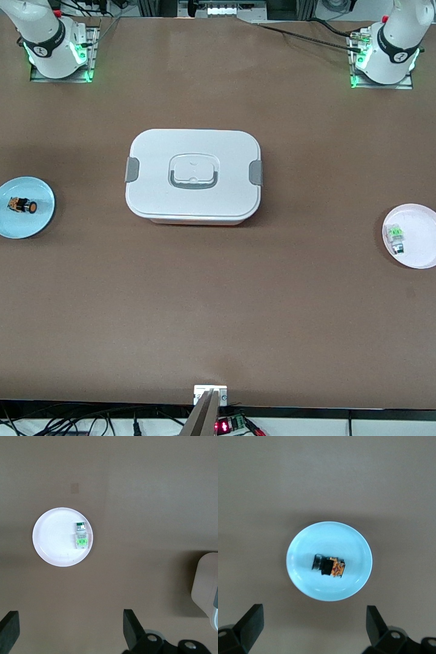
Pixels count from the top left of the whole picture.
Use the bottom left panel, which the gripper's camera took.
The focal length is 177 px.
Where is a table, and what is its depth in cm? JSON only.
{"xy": [68, 629], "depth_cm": 63.4}
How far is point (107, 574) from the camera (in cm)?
59.3
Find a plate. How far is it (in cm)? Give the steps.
Pixel: (52, 540)
Edge pixels: (32, 536), (93, 536)
Span in pixels = 93 - 32 = 61 px
Actual span: about 18.8 cm
Distance from the camera = focal length * actual span / span in pixels = 177 * 18.8 / 61 = 54.6 cm
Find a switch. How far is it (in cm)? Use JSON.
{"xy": [81, 534], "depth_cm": 53.1}
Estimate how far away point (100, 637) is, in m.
0.649
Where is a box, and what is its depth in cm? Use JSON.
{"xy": [209, 586], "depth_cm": 51.0}
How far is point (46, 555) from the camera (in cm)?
56.4
